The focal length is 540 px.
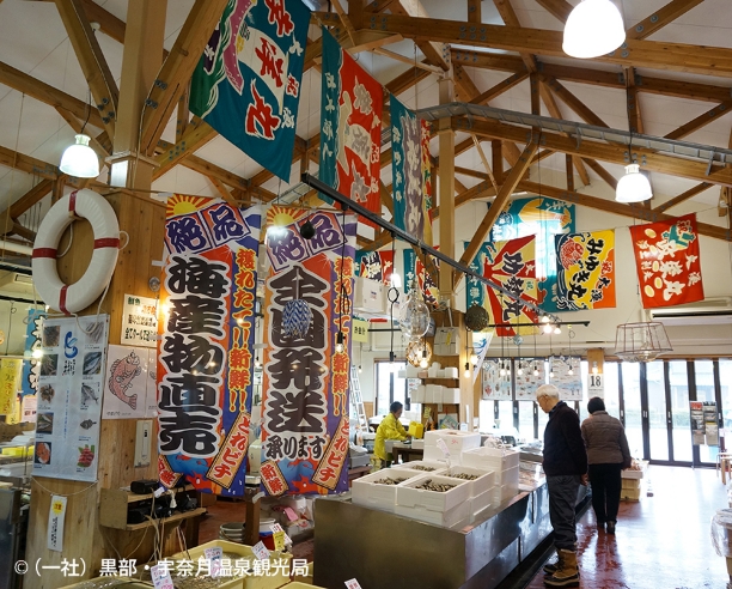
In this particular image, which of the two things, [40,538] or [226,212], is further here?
[226,212]

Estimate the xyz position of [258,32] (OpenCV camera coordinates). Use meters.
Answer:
(-0.79, -1.93, 3.98)

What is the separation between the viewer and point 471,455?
195 inches

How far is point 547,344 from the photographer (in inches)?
578

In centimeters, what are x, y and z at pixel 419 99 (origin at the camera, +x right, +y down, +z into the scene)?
(104, -381, 1059)

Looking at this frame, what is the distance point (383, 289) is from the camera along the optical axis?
1124 cm

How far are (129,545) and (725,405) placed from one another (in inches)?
564

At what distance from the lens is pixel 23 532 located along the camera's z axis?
3.58 meters

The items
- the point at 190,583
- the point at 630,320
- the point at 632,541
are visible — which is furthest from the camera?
the point at 630,320

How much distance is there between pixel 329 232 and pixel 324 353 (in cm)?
100

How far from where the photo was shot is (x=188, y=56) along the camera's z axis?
11.5 feet

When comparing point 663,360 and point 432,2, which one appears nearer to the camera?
point 432,2

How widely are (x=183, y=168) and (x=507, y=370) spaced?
403 inches

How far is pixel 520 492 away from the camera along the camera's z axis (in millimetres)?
5203

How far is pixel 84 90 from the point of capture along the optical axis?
7594 mm

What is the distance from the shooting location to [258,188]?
11875mm

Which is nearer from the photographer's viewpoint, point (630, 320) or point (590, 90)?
point (590, 90)

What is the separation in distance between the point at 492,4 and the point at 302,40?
153 inches

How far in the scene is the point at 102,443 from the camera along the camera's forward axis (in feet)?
10.7

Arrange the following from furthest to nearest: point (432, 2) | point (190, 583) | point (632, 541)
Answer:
1. point (432, 2)
2. point (632, 541)
3. point (190, 583)

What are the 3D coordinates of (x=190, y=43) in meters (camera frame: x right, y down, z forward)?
(-1.13, -1.61, 3.47)

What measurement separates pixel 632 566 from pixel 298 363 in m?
4.00

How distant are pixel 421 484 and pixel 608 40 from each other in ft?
10.6
